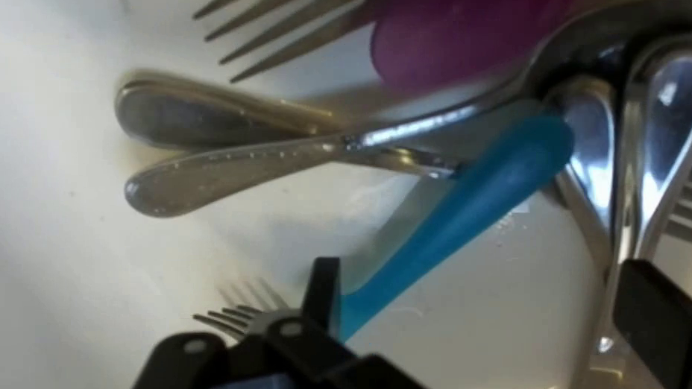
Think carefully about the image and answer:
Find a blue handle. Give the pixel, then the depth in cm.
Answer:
(444, 239), 17.3 cm

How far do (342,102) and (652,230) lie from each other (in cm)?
10.3

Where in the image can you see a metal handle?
[626,224]

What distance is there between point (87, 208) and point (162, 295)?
0.045 metres

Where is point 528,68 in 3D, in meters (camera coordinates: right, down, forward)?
(0.051, -0.035, 0.152)

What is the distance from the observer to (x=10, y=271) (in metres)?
0.201

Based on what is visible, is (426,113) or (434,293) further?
(434,293)

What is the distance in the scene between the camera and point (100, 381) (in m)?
0.226

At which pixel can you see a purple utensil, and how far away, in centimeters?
(473, 16), 13.7 centimeters

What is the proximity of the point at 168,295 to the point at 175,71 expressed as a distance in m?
0.095

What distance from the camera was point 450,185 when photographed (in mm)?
183

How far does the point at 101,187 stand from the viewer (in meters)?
0.198

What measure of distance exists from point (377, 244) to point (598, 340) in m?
0.096

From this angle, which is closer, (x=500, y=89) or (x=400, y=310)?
(x=500, y=89)

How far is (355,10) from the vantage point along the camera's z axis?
153 millimetres

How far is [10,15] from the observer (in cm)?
17.0

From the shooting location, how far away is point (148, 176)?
189mm

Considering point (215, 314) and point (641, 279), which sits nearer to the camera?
point (641, 279)

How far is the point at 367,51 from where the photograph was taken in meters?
0.161

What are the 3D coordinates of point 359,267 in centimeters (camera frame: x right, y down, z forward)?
(0.5, 2.8, 20.6)
